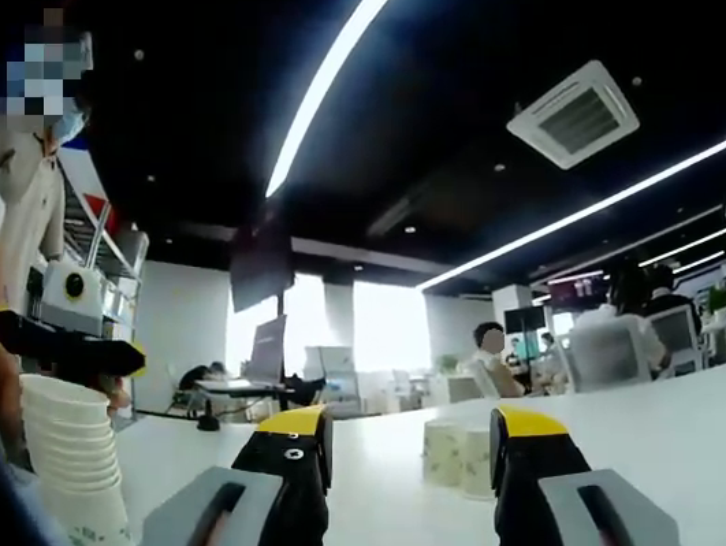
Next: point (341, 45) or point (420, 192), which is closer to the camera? point (341, 45)
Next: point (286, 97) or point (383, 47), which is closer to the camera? point (383, 47)
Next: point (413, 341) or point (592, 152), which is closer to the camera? point (592, 152)
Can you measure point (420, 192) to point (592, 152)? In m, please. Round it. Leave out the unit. 2.0
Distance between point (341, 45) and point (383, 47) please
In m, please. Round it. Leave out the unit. 0.5
